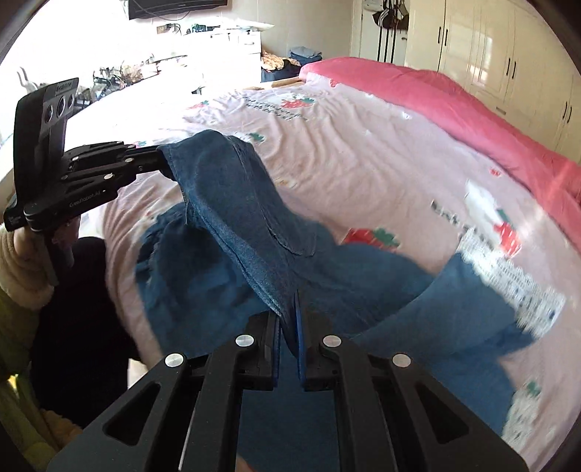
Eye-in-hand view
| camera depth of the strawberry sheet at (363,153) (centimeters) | 37 |
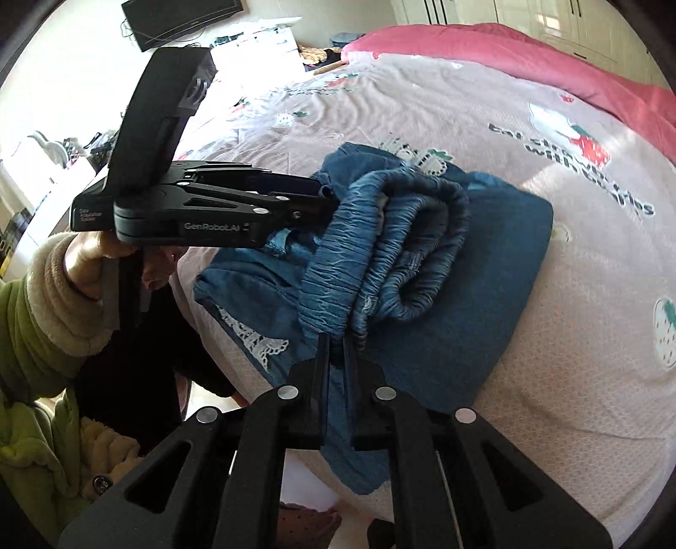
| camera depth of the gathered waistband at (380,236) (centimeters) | 12 |
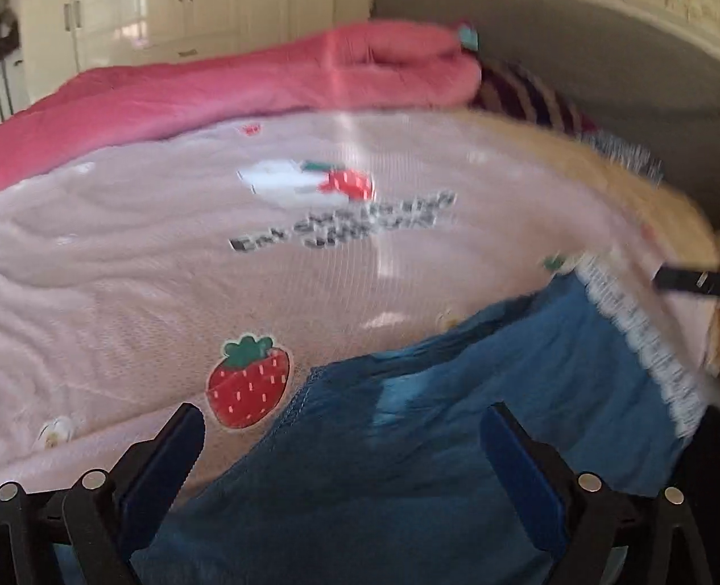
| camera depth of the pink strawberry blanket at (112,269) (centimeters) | 27 |
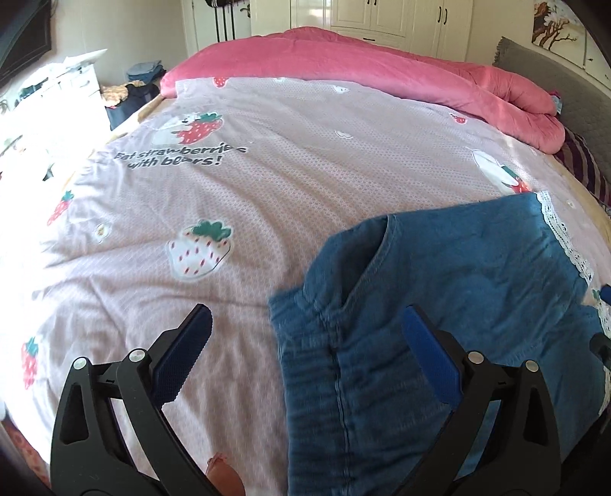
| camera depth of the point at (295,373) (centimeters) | 13 |
